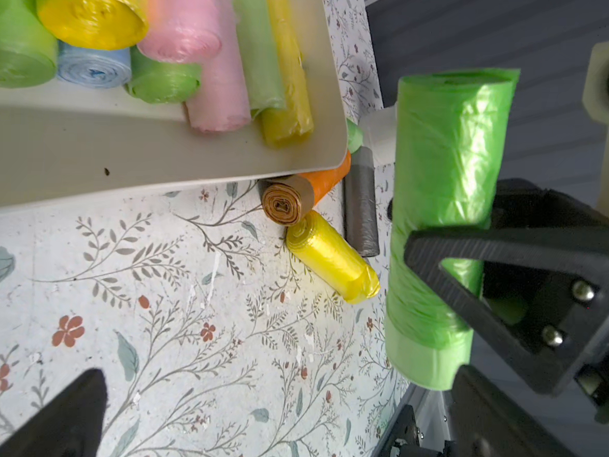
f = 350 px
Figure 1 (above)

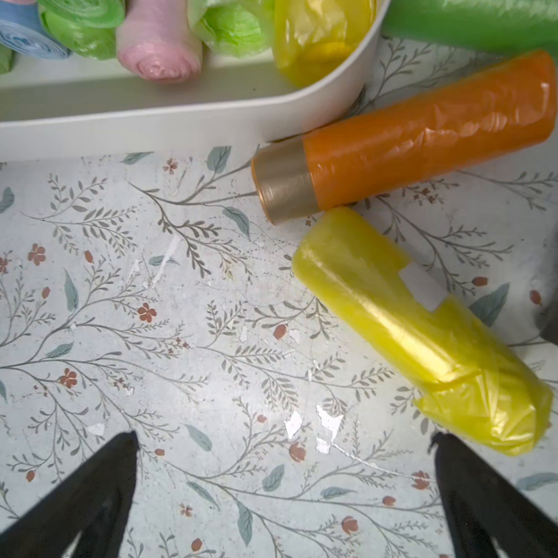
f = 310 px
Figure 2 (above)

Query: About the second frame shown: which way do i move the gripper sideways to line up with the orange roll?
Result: right
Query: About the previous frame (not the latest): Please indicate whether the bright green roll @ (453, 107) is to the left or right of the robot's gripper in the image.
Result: right
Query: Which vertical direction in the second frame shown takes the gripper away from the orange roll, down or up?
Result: down
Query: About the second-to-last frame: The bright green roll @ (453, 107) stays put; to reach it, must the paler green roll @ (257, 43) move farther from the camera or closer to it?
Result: closer
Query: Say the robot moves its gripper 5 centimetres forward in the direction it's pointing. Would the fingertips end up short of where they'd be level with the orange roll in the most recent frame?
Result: yep
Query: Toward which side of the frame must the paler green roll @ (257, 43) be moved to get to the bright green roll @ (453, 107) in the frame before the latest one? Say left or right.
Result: right
